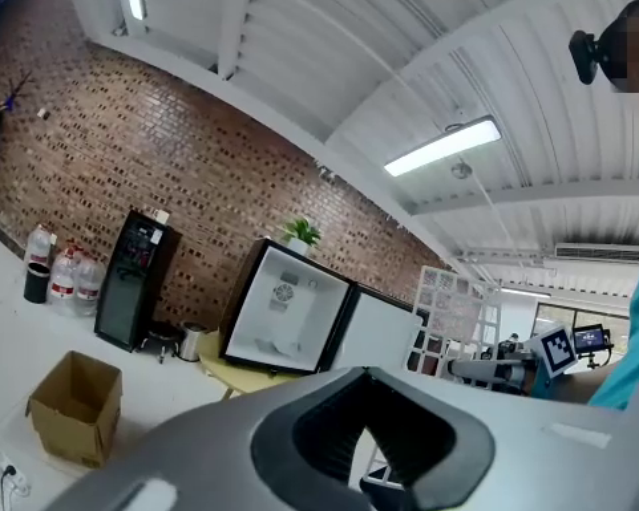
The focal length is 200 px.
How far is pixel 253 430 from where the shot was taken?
0.154 feet

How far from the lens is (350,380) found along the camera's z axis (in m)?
0.08

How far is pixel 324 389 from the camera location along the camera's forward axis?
0.07 meters

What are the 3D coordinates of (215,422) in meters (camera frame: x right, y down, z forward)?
(-0.035, 0.050, 0.049)

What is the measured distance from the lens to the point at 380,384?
0.262 ft

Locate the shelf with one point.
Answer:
(449,304)

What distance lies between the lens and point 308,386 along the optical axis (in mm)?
76

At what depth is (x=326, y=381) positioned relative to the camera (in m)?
0.08

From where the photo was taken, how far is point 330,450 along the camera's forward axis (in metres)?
0.06

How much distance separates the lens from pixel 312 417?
6.0 cm

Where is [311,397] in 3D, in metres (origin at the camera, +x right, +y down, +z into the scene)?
(-0.005, 0.055, 0.068)
